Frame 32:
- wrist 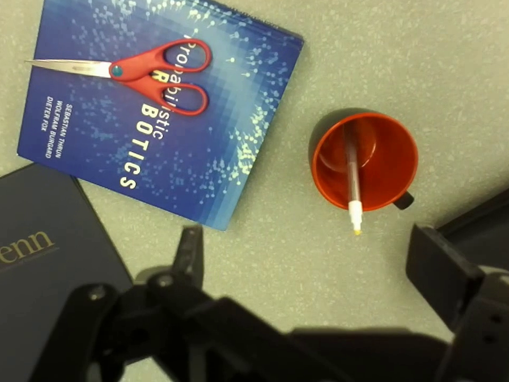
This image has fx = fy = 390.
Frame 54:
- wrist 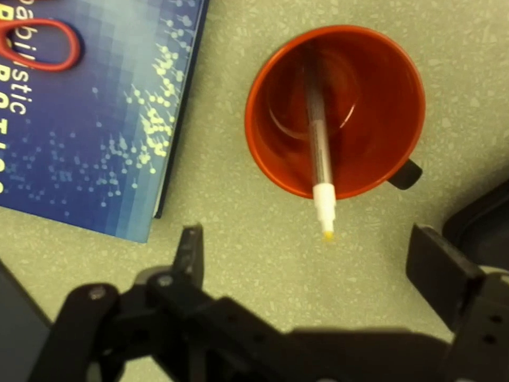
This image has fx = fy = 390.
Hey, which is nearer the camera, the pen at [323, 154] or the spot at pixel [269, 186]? The pen at [323, 154]
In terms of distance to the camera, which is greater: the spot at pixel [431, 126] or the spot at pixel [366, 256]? The spot at pixel [366, 256]
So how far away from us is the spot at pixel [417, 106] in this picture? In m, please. 0.193 m
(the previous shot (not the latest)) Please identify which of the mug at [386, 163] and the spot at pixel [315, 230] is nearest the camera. The mug at [386, 163]
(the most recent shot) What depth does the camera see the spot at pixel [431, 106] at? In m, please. 0.275 m
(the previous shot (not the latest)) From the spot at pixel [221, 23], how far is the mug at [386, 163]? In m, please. 0.204 m
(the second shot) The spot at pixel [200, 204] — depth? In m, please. 0.312 m
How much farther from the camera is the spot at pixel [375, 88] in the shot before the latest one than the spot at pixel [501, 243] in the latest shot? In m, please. 0.136 m
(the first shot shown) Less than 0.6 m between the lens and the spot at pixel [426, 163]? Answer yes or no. Yes
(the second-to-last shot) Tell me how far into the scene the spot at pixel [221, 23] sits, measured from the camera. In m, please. 0.352 m
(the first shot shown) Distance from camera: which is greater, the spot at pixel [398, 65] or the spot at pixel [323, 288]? The spot at pixel [323, 288]
